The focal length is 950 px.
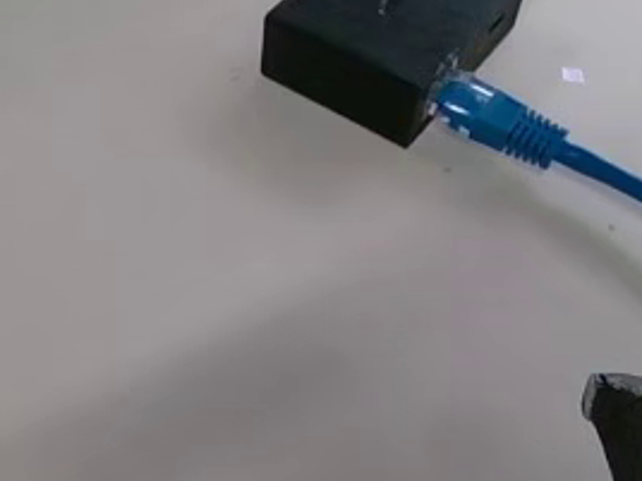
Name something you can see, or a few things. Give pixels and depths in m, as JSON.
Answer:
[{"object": "small black box", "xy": [391, 27], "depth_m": 0.219}]

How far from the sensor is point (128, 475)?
15.5 centimetres

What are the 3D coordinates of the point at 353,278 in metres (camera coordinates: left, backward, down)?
(-0.006, -0.187, 0.008)

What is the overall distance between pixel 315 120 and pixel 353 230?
1.26 inches

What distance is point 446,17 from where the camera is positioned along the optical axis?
221mm

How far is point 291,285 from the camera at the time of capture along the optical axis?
185 mm

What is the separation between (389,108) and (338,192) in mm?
24

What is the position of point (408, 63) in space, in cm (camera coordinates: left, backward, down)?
(-1.8, -21.2, -3.7)

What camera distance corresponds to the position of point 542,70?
0.228 m

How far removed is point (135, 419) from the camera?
163 mm

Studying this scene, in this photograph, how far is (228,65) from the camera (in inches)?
8.85

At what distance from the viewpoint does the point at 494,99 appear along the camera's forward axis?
8.32 inches

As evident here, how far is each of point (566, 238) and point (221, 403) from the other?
7.7 centimetres

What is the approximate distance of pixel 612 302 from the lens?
0.186 m
